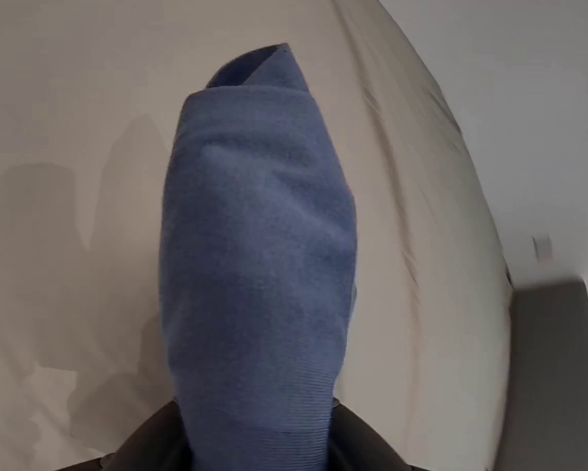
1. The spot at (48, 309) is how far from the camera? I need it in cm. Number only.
11.7
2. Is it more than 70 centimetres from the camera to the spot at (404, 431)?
no
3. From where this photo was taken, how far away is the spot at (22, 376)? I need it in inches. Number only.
3.8
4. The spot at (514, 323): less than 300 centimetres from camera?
yes
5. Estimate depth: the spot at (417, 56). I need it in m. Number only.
1.023
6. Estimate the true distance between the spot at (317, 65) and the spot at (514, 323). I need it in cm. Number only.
172.3
